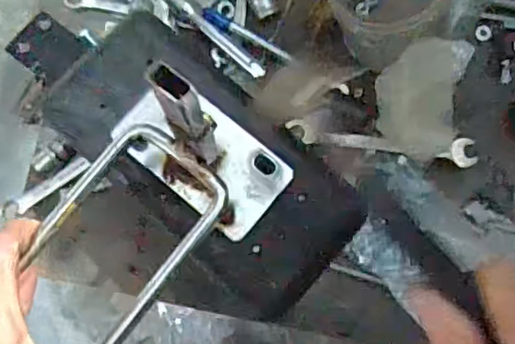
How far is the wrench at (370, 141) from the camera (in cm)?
51.4
